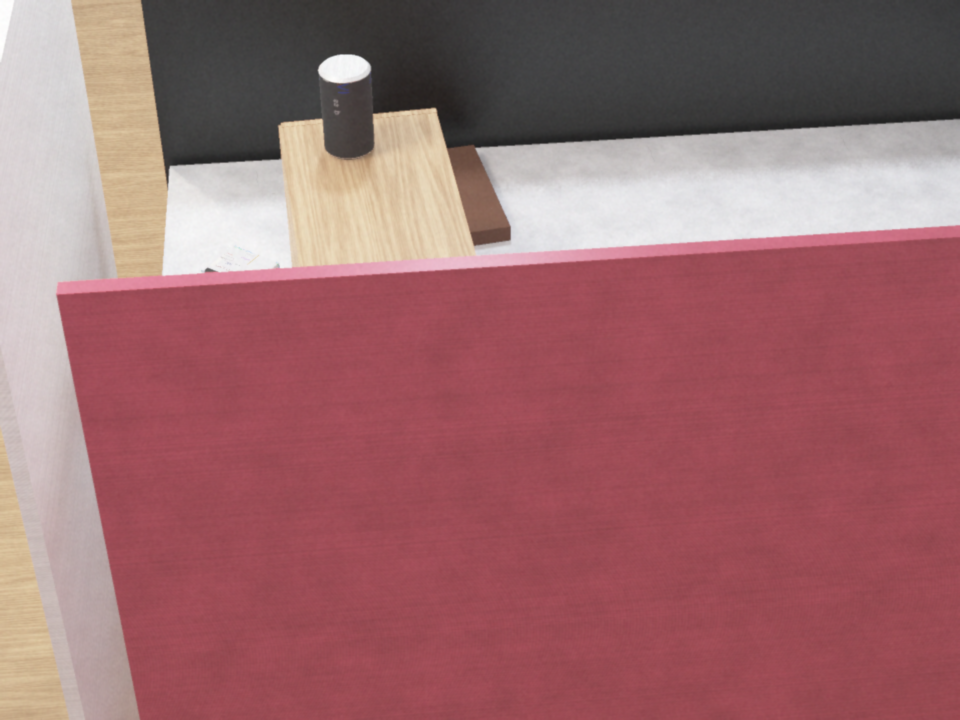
> How far away does the can at pixel (x=347, y=107) sit from the point where this was shot in m? Format: JSON
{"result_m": 2.30}
> What distance is the spot at (x=378, y=102) from the camera at in m? Format: JSON
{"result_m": 2.85}
> Work out how far the spot at (x=455, y=653) is from the camera's viewpoint. (in m) Format: JSON
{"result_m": 2.13}
> Which is nearer in depth, the spot at (x=323, y=221) or the spot at (x=506, y=136)? Format: JSON
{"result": "spot at (x=323, y=221)"}
> Checking: how far is the spot at (x=319, y=240) from my camera right now in m? Format: JSON
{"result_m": 2.22}
> Camera-to-spot at (x=752, y=113) range in m? Format: JSON
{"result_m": 2.93}
> I want to know how far the spot at (x=502, y=238) is from the camera. (in m) Format: JSON
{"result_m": 2.70}
